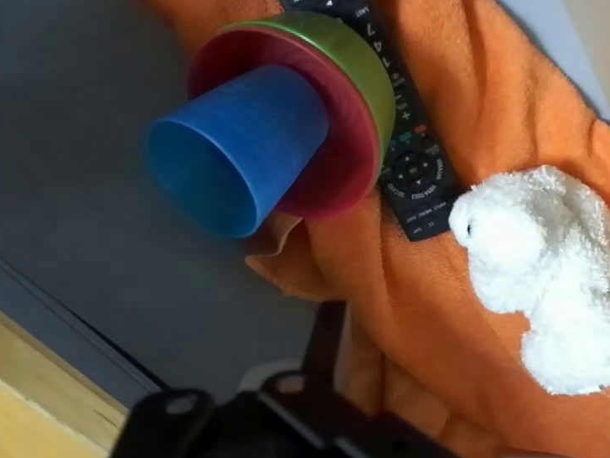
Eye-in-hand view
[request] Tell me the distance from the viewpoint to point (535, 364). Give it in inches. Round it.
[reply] 16 inches
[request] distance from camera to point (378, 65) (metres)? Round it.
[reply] 0.34 metres
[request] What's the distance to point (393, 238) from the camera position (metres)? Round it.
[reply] 0.43 metres
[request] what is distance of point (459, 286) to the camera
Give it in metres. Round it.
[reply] 0.44 metres
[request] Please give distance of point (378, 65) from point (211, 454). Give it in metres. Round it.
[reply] 0.27 metres
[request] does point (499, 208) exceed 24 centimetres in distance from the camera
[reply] yes
